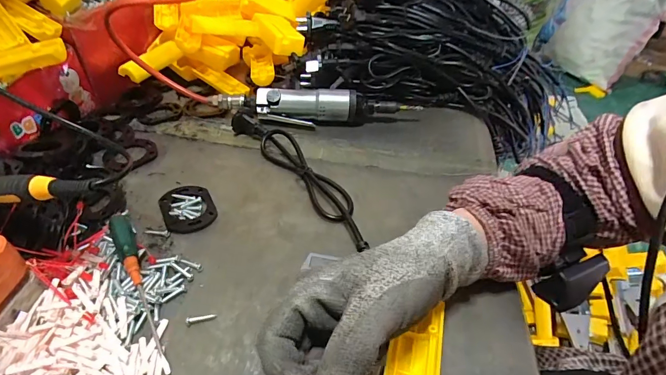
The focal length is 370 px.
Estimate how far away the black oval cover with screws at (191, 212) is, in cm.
35.9
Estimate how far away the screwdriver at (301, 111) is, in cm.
48.0
